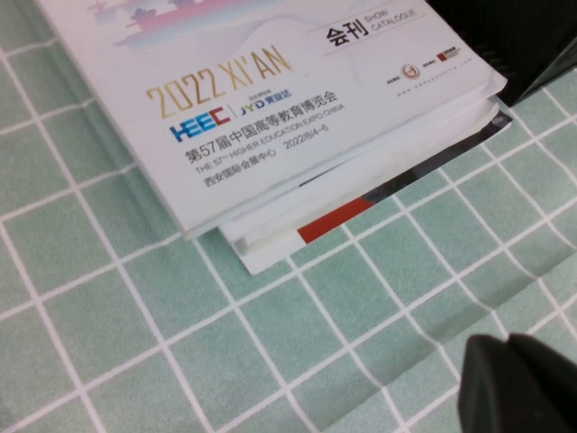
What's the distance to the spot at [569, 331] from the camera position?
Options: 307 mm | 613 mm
307 mm
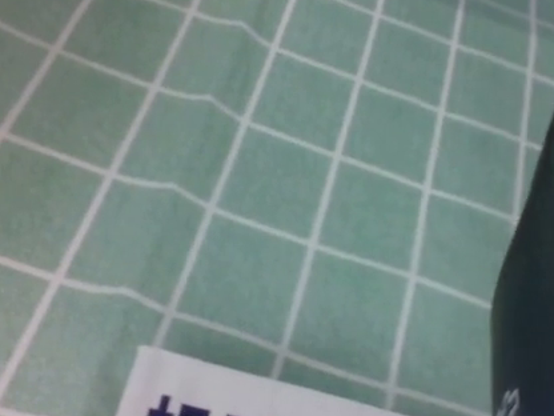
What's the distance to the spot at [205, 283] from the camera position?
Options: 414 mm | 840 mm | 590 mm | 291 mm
291 mm
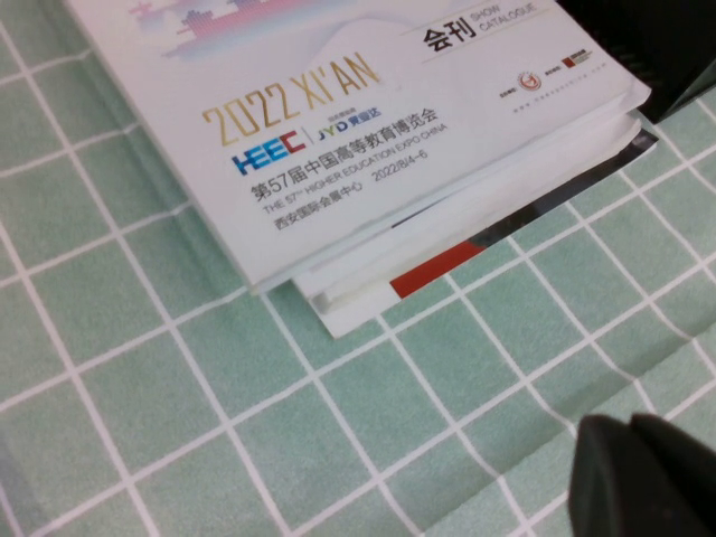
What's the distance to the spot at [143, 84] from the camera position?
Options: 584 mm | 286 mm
286 mm
